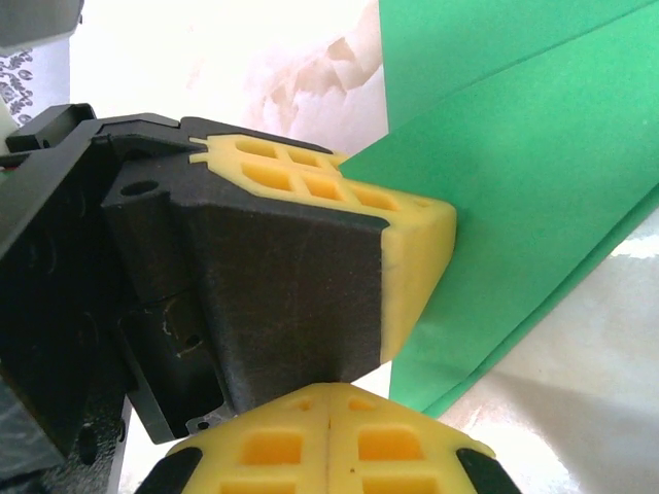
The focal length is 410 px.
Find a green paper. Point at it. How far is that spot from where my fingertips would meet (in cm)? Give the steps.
Where the fingertips would meet: pixel (332, 404), depth ≈ 9.3 cm
Green paper: pixel (543, 151), depth ≈ 9.0 cm
Forward = object depth − fingertip depth = 9.0 − 9.3 = -0.3 cm
Right of the fingertips ≈ 4.7 cm
Down from the fingertips ≈ -5.8 cm
Distance = √(forward² + right² + down²) = √((-0.3)² + 4.7² + (-5.8)²) = 7.5 cm
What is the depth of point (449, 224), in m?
0.098
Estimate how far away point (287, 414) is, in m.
0.075
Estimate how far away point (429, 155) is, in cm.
10.4
